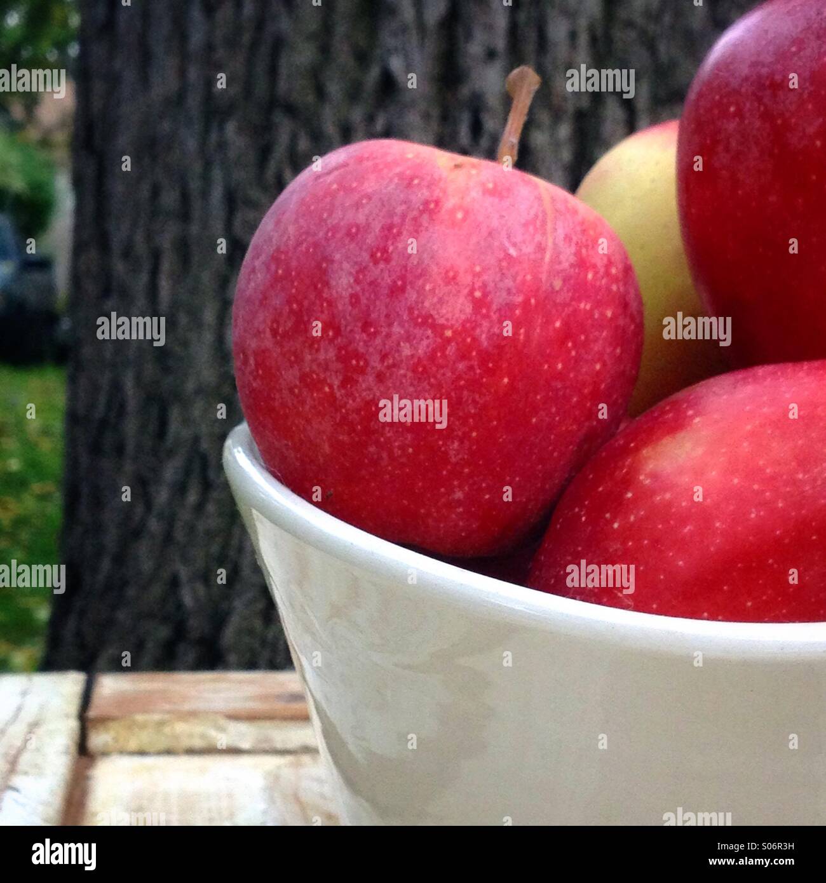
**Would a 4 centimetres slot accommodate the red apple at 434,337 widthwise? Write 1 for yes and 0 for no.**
0

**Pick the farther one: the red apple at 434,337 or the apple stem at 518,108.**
the apple stem

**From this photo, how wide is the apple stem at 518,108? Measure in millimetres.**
3 millimetres

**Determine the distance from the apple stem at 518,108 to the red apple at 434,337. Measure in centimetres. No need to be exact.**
7 centimetres

